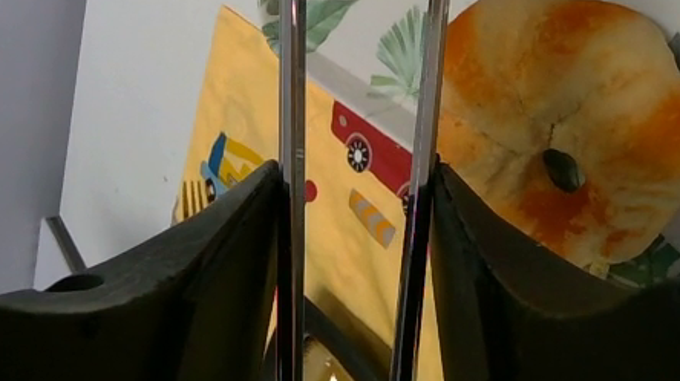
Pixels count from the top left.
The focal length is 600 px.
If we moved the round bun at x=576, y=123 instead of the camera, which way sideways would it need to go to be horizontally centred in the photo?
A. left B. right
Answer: A
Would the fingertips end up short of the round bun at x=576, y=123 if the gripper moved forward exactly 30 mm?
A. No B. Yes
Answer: B
